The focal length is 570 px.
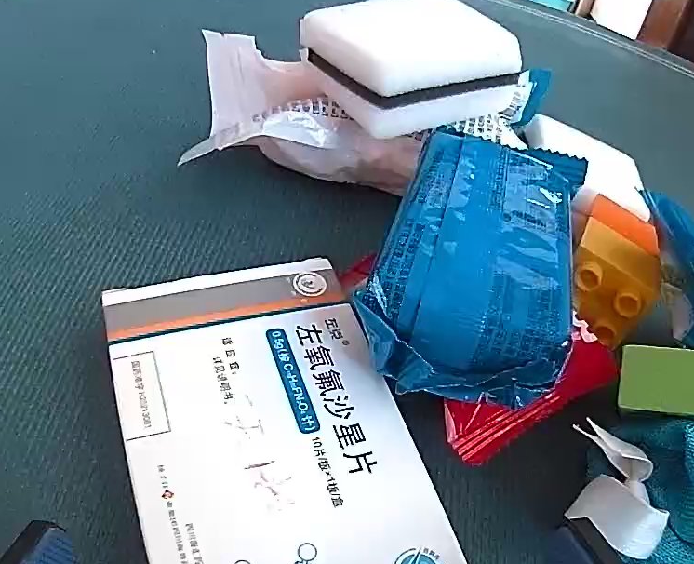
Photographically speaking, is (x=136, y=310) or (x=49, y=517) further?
(x=136, y=310)

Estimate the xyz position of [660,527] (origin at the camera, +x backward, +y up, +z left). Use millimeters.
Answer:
(-108, -53, -73)

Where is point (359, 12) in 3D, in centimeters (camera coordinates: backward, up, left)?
(-17.3, 8.8, -0.5)

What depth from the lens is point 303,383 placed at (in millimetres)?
131

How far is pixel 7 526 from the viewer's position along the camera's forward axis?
0.11 metres

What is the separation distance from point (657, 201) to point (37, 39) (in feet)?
1.05

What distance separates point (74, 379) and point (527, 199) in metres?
0.13

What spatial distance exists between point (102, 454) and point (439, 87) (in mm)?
142

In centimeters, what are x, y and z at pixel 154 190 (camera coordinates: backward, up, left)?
(-19.9, 3.5, 6.9)

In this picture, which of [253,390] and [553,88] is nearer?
[253,390]

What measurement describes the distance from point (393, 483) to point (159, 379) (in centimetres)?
5.8

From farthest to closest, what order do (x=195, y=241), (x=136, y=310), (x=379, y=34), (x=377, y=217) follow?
(x=377, y=217) → (x=195, y=241) → (x=379, y=34) → (x=136, y=310)

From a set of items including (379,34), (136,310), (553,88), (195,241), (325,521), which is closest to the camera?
(325,521)

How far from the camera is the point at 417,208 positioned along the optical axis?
143mm

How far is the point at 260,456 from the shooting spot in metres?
0.12

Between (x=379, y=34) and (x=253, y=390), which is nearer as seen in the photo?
(x=253, y=390)

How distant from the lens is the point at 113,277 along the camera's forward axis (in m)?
0.17

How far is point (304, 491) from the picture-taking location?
11.3 centimetres

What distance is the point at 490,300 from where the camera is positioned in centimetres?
12.1

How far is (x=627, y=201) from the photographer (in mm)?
207

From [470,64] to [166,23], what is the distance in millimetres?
214

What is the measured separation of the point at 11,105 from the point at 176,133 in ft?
0.29

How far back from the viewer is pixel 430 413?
15.5 cm
